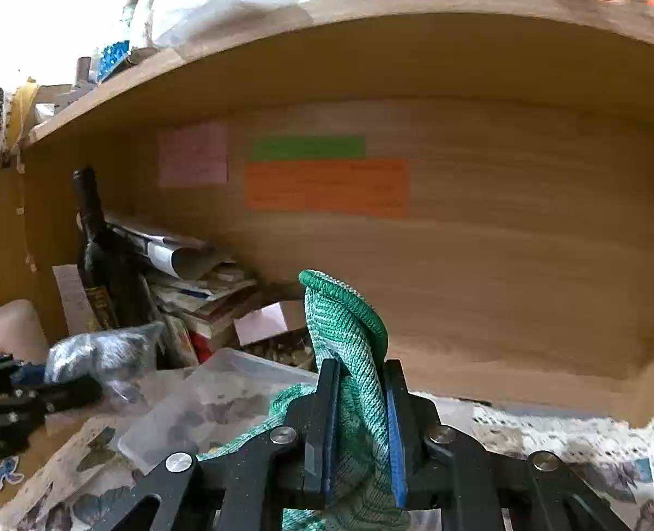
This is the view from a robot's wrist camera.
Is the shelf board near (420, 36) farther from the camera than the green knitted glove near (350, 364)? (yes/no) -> Yes
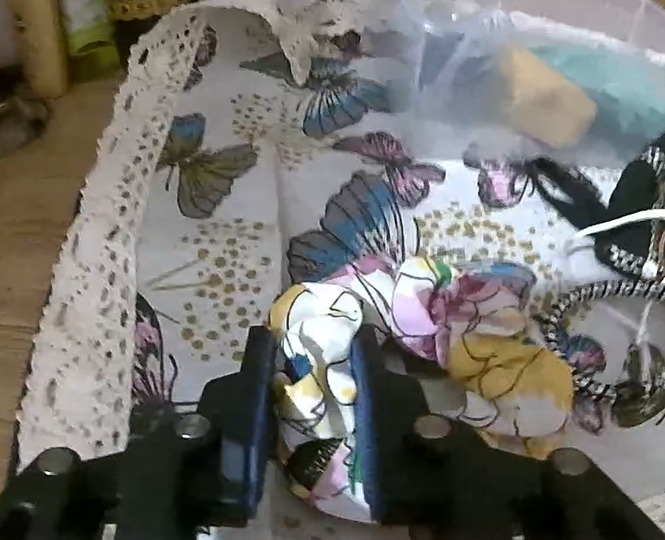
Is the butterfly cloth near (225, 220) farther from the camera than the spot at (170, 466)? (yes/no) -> Yes
